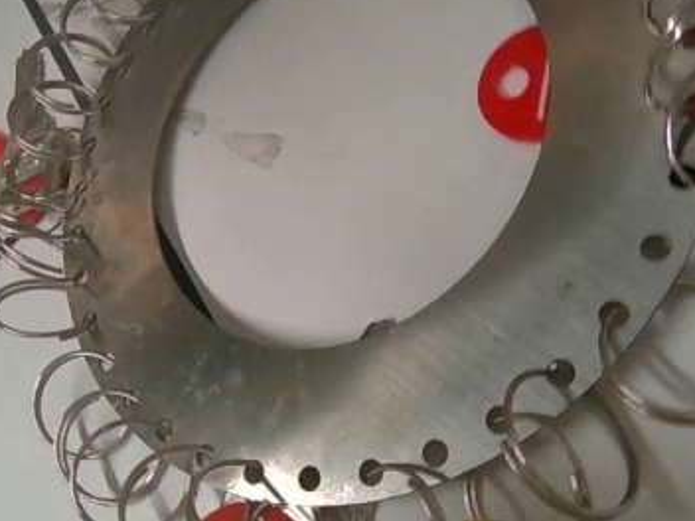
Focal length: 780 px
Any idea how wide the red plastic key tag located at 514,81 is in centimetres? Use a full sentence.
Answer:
The real-world width of the red plastic key tag located at 514,81 is close to 1.2 centimetres.
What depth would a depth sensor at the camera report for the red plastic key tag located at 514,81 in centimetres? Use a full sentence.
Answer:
The photo places the red plastic key tag located at 514,81 at a depth of 13.8 centimetres.
